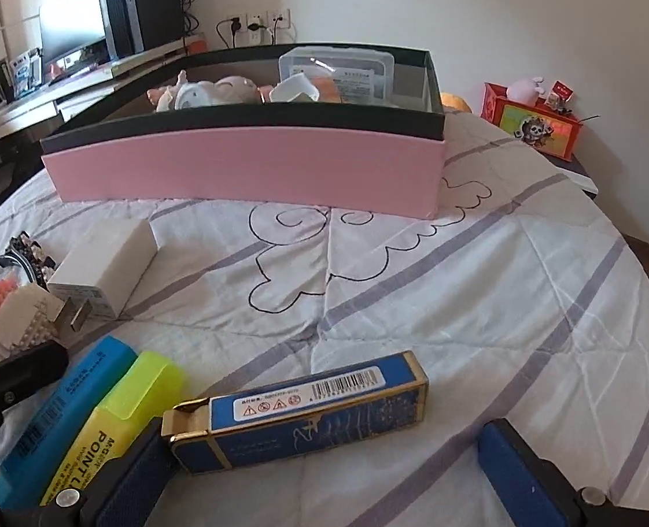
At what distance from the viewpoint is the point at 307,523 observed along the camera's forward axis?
0.082 meters

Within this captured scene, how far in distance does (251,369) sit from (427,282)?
0.268 feet

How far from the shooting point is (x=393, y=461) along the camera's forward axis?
9.5 centimetres

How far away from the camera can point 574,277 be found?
5.96 inches

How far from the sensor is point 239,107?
169 millimetres

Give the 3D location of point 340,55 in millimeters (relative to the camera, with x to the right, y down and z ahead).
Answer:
(12, -168, 250)

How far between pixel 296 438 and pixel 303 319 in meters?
0.053

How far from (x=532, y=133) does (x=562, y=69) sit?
0.356 m

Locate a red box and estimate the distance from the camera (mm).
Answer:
(537, 122), 981 mm

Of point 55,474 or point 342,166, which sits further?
point 342,166

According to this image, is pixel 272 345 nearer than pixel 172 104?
Yes

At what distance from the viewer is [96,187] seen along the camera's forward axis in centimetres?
22.0

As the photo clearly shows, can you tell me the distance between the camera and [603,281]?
149 millimetres

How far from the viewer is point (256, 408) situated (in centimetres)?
9.3

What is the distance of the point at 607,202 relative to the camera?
4.068ft

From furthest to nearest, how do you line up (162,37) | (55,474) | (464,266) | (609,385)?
(162,37) → (464,266) → (609,385) → (55,474)

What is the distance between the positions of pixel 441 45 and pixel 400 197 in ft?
4.076

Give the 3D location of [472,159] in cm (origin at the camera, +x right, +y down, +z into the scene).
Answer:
(10.8, -8.0, 24.0)
